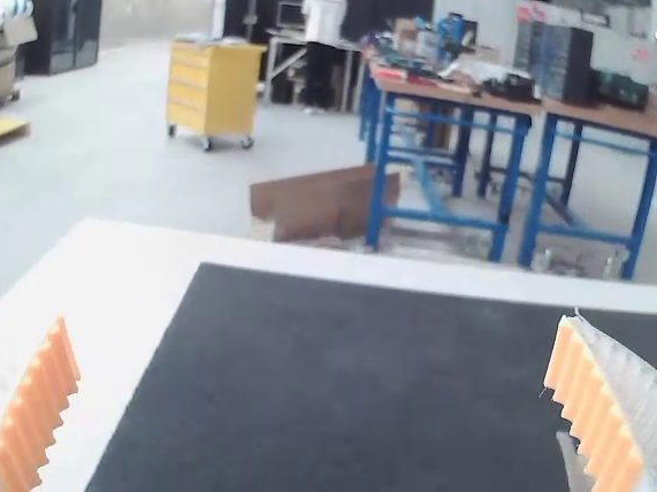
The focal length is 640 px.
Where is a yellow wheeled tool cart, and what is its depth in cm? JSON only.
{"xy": [213, 95], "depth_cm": 424.9}
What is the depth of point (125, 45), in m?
7.542
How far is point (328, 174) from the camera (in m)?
2.939
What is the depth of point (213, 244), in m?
1.065
